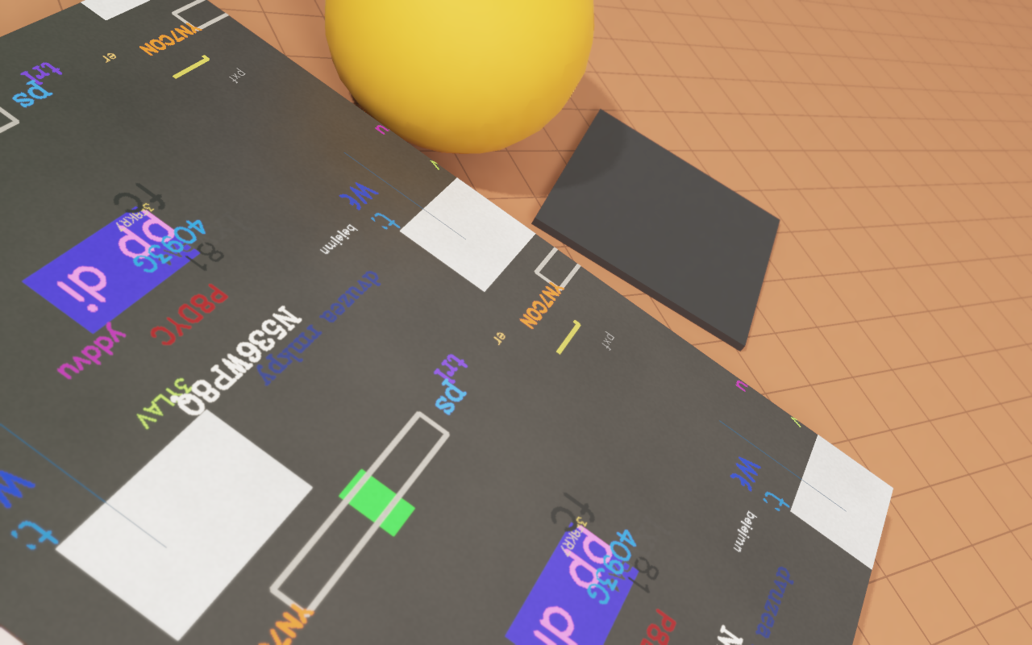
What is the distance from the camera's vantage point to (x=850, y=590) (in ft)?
0.725

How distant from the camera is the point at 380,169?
0.243 meters

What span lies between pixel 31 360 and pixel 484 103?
0.380 feet

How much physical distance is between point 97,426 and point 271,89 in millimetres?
99

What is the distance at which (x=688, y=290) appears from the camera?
11.32 inches

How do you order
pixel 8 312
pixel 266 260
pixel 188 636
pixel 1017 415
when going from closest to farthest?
pixel 188 636 < pixel 8 312 < pixel 266 260 < pixel 1017 415

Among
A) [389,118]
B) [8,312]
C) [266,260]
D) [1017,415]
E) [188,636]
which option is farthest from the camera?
[1017,415]

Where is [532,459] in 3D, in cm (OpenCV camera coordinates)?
(0.3, 2.6, 20.8)

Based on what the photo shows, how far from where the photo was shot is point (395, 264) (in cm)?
22.6

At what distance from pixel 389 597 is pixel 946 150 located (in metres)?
0.319

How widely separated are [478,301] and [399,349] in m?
0.025

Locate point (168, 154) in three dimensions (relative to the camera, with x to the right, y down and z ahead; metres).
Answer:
(-0.068, -0.033, 0.219)

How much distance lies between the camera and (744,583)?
0.210 meters

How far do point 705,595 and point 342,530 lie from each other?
0.069 meters

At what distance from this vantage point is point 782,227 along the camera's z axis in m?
0.331

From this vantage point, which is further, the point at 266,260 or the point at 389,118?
the point at 389,118

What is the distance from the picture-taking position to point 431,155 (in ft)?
0.927

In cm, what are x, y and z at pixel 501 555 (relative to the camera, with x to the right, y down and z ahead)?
(-0.3, 4.0, 19.1)

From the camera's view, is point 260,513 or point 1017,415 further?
point 1017,415

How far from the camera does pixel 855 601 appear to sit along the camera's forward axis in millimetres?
220

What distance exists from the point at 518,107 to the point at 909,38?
0.283 meters

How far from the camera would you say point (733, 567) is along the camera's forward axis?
0.695ft
